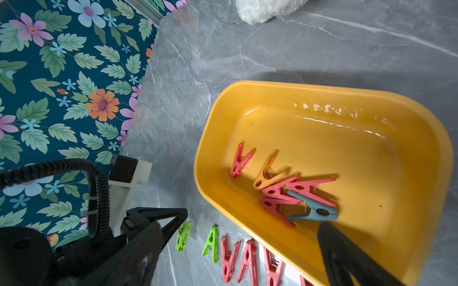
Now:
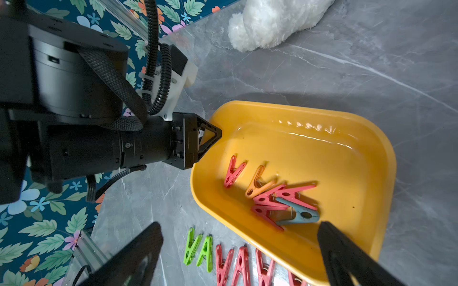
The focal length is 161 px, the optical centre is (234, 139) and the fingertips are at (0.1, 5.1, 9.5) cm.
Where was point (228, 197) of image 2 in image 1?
[235, 188]
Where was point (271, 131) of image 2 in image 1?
[284, 115]
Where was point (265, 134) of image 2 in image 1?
[277, 119]
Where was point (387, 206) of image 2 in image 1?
[438, 207]
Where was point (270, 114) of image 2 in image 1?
[283, 96]
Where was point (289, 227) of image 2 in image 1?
[302, 224]
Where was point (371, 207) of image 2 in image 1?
[405, 207]
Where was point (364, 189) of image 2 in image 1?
[398, 185]
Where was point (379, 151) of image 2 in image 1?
[423, 138]
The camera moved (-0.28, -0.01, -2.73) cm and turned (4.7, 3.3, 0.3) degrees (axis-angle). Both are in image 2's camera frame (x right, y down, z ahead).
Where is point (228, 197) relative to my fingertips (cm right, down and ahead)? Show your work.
Same point in image 1: (235, 188)
Lens distortion: small
Without the rotation = (235, 188) rotated by (-4.7, -3.3, -0.3) degrees = (226, 203)
Parallax in y = 203 − 197 = 6 px, too small to triangulate
Depth by eye ≈ 28.1 cm
Right of the camera ≈ -0.9 cm
Down from the camera ≈ 9.4 cm
From the fingertips = (right, down, depth) − fingertips = (-0.9, 9.4, 28.1) − (0.1, 5.1, 9.5) = (-1.0, 4.3, 18.6) cm
Between the fingers? no
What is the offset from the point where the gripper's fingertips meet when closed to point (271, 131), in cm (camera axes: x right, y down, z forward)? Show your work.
Same point in image 1: (284, 115)
Lens distortion: small
Without the rotation = (284, 115) rotated by (-4.7, -3.3, -0.3) degrees = (274, 128)
Parallax in x = 274 − 271 = 3 px, too small to triangulate
Depth by eye ≈ 27.9 cm
Right of the camera = (x − centre x) × depth ÷ focal length = (271 − 234) × 27.9 ÷ 161 = 6.4 cm
Down from the camera = (y − centre y) × depth ÷ focal length = (131 − 139) × 27.9 ÷ 161 = -1.4 cm
From the fingertips = (right, down, depth) − fingertips = (6.4, -1.4, 27.9) − (0.1, 5.1, 9.5) = (6.3, -6.5, 18.4) cm
Between the fingers? no
